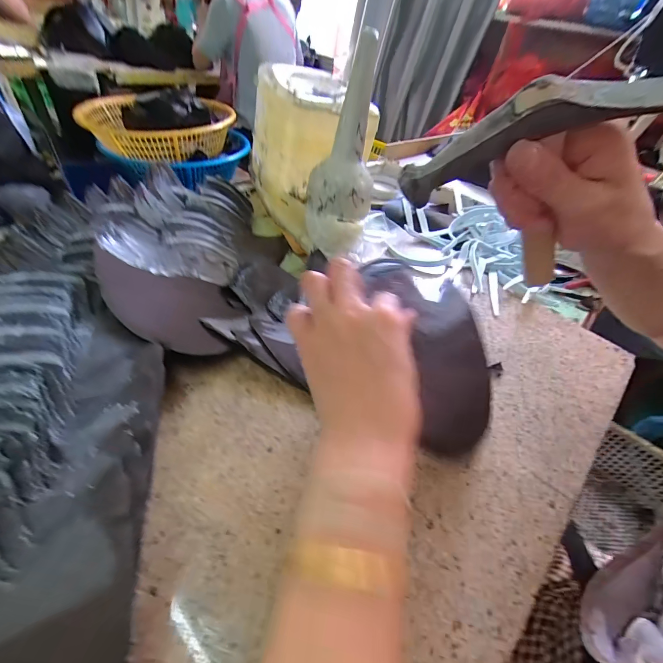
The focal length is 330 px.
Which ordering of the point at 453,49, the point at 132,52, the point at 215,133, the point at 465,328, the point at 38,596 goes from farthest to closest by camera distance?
the point at 453,49 → the point at 132,52 → the point at 215,133 → the point at 465,328 → the point at 38,596

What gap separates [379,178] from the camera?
739mm

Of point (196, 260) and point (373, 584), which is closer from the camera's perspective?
point (373, 584)

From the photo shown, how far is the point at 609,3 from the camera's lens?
49.01 inches

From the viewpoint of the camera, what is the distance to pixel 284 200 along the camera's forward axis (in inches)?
18.28

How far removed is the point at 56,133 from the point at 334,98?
5.244ft

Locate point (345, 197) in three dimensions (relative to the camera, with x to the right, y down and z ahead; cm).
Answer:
(1.7, -16.7, 40.7)

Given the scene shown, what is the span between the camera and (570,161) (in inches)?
7.10

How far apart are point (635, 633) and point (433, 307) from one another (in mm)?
263

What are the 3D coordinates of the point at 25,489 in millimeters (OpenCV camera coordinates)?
(-175, 90, 186)

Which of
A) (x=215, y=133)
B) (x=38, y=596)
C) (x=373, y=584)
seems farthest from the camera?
(x=215, y=133)

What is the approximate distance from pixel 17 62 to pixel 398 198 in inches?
54.06

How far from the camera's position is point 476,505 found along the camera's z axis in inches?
10.21

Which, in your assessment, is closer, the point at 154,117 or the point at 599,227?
the point at 599,227

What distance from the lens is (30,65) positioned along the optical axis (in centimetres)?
108.3

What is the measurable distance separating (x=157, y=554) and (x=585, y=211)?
33.2cm

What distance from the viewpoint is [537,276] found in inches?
11.01

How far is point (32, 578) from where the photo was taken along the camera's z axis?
163mm

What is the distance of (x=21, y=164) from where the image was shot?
106.4cm

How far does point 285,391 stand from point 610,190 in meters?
0.273

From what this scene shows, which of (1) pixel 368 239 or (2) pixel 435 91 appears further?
(2) pixel 435 91

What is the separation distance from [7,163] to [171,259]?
1163 millimetres

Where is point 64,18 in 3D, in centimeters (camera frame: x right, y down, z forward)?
(-102.6, -120.6, 125.6)
